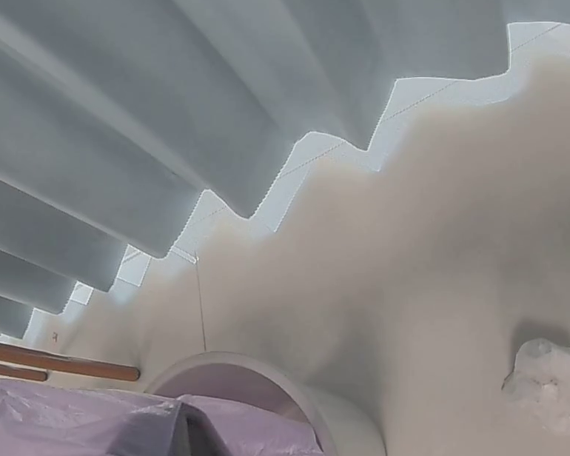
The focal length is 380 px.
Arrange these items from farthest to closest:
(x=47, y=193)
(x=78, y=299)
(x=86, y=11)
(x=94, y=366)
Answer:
(x=78, y=299)
(x=94, y=366)
(x=47, y=193)
(x=86, y=11)

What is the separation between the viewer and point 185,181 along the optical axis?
0.69 metres

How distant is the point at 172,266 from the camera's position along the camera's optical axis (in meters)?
0.74

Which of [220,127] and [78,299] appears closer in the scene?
[220,127]

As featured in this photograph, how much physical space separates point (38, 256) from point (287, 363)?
0.48 meters

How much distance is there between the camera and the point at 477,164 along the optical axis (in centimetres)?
53.2

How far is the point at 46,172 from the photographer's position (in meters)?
0.47

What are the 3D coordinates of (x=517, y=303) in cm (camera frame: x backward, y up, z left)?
(-44.3, -8.6, -28.2)

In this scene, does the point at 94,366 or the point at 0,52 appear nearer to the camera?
the point at 0,52

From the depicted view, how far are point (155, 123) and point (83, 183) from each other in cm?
18.3

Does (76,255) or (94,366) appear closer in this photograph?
(94,366)

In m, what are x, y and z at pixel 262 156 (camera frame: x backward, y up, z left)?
(-0.613, 0.113, 0.033)

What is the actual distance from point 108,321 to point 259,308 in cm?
37.6

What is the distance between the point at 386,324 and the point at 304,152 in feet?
1.05

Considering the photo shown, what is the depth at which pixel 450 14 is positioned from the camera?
1.469 feet

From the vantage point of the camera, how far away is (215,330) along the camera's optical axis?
630mm

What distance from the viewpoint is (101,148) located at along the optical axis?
0.53 metres

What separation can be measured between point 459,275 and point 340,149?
28.2 centimetres

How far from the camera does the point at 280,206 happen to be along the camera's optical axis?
67.1 cm

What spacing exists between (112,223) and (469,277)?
532 mm

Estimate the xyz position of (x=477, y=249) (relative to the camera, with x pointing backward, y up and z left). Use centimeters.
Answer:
(-49.1, -2.6, -24.9)

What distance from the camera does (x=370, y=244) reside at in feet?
1.86

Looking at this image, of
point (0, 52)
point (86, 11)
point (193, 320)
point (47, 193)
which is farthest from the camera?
point (193, 320)
